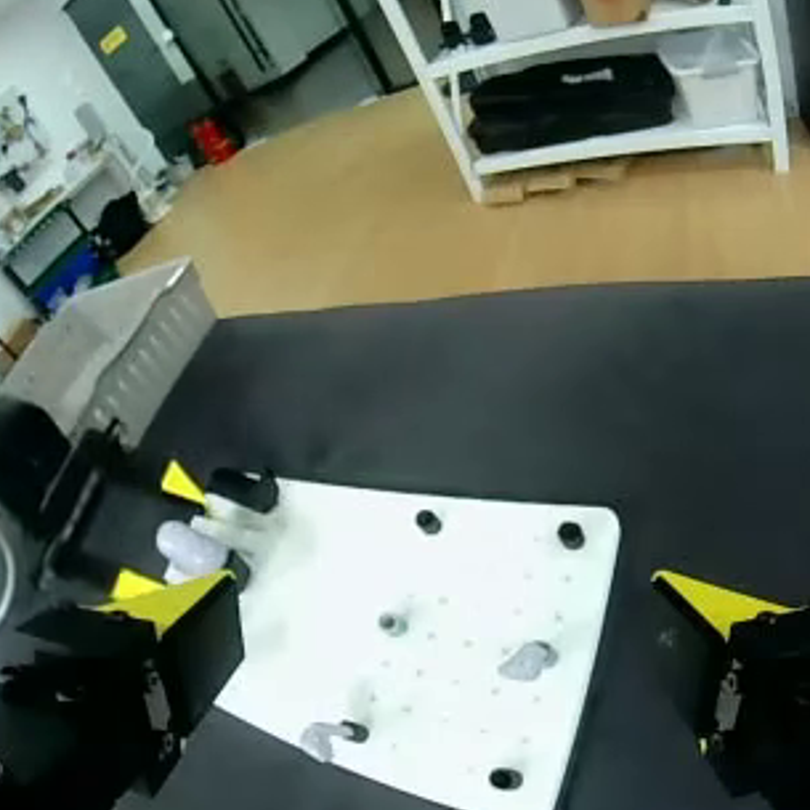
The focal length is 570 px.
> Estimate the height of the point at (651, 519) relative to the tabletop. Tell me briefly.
It's 0.0 inches up.
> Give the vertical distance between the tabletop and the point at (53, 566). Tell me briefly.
It's 3.5 inches up.
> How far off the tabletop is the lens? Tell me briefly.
It's 10.1 inches up.
